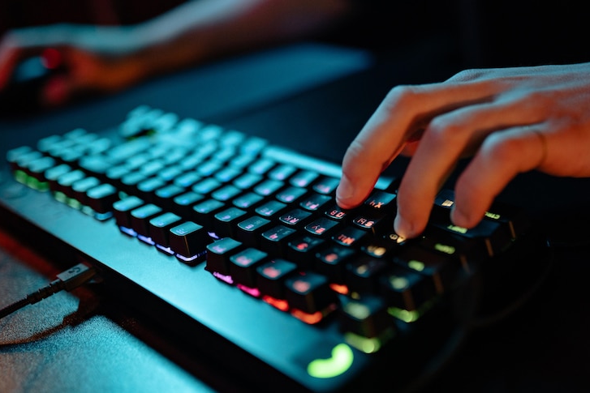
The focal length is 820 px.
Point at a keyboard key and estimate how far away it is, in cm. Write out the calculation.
Pixel: (406, 289)
Endpoints: (379, 280), (432, 297)
Size in the image = sqrt((432 - 379)^2 + (297 - 280)^2) = 56 px
Real size ≈ 2.1 cm
Distance from the camera = focal length * real size / size in the image = 820 * 2.1 / 56 = 30.8 cm
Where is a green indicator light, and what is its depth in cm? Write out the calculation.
Pixel: (333, 363)
Endpoints: (309, 374), (353, 352)
Size in the image = sqrt((353 - 309)^2 + (374 - 352)^2) = 49 px
Real size ≈ 1.8 cm
Distance from the camera = focal length * real size / size in the image = 820 * 1.8 / 49 = 30.1 cm
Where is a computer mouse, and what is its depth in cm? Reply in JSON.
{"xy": [23, 87], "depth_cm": 69.2}
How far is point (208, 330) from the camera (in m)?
0.322
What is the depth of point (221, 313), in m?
0.327
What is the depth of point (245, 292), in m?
0.337
